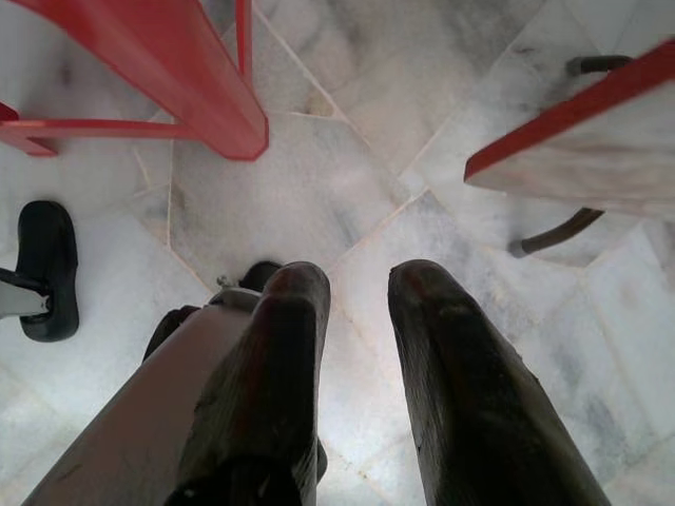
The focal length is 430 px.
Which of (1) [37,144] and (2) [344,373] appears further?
(2) [344,373]

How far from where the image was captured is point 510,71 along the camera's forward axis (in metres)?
0.64

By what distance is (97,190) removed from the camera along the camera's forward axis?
0.61 m

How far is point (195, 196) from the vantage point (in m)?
0.62

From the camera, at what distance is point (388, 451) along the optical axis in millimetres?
666

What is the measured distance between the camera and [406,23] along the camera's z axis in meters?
0.62

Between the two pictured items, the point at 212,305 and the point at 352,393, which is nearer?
the point at 212,305

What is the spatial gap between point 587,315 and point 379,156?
421 mm

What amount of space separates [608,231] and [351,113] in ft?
1.46

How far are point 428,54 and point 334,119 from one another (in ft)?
0.56

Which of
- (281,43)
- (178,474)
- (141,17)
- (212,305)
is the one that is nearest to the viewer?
(178,474)

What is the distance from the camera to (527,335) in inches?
26.63

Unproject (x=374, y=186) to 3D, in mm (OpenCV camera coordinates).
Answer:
(57, -93, 644)

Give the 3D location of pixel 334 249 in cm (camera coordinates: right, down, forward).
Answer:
(-0.3, 0.2, 64.5)

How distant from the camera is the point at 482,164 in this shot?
1.073 ft

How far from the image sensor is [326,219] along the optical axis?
64.1 centimetres

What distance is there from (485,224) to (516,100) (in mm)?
191
